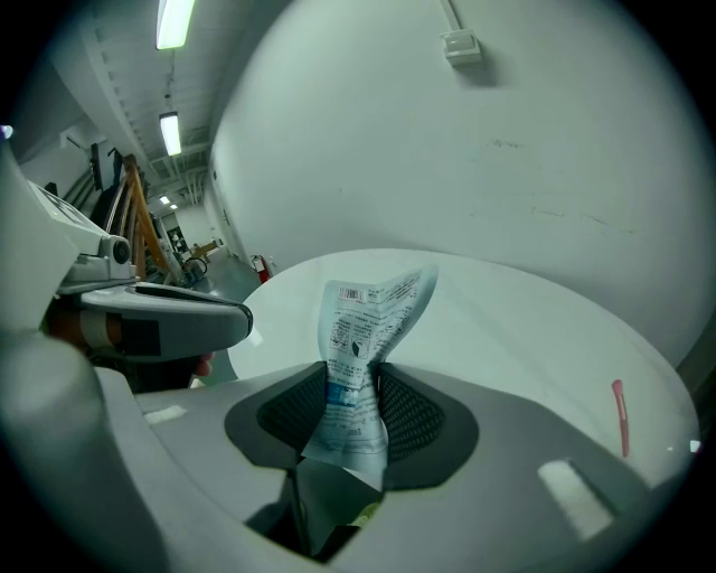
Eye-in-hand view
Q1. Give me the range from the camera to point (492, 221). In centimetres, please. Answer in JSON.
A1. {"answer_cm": 34.9}

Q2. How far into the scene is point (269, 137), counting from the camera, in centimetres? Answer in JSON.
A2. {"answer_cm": 77.1}

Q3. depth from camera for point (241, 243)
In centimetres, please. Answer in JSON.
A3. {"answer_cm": 240.7}

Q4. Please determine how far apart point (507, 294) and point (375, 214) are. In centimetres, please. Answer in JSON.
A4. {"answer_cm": 47.7}

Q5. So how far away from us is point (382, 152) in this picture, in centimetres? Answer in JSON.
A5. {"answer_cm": 45.5}

